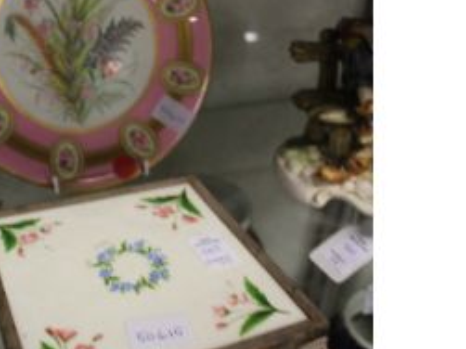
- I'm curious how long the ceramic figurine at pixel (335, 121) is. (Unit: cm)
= 16.1
